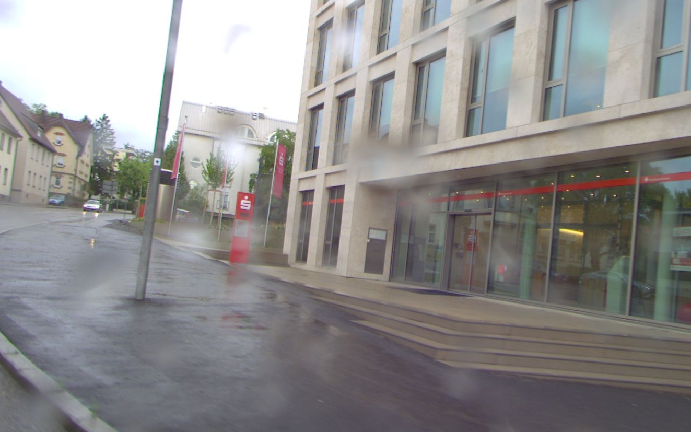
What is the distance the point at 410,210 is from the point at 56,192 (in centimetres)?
7575

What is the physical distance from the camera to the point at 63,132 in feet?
266

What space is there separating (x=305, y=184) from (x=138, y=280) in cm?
1453

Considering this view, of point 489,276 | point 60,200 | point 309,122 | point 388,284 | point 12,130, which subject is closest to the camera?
point 489,276

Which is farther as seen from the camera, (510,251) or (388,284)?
(510,251)

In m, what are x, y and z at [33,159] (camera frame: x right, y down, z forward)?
(-35.70, -6.24, 61.99)

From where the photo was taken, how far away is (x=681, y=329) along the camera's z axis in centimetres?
930

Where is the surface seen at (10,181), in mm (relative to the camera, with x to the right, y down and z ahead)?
(-34423, -3352, 55772)

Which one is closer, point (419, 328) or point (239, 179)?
point (419, 328)

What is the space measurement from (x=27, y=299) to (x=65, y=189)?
273ft

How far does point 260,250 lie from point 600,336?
23.2 m

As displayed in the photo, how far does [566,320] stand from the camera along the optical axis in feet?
29.9

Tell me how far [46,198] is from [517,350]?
73.6 metres

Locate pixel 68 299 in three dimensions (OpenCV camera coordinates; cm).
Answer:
(-379, 111, 730)

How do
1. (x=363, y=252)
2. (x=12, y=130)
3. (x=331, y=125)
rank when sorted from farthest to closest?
(x=12, y=130) → (x=331, y=125) → (x=363, y=252)

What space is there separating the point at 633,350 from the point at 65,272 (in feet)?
31.1

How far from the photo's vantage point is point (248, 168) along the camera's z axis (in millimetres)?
67427

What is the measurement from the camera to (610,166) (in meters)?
12.1

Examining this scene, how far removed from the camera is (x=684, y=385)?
20.6ft

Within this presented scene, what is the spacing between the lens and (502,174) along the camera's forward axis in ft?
47.8

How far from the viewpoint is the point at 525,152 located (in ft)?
41.0

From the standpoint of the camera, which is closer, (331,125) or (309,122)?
(331,125)

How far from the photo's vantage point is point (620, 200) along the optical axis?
40.4m
